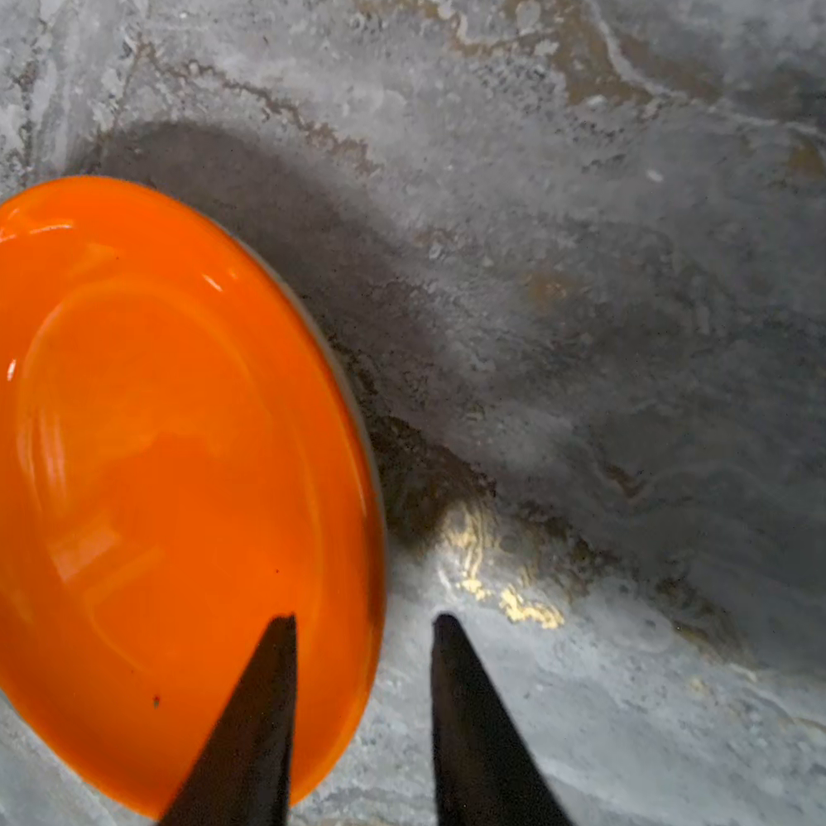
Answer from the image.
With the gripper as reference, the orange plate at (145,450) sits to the left.
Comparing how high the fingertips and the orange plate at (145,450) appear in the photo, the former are lower.
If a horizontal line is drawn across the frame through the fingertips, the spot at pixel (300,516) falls above it.
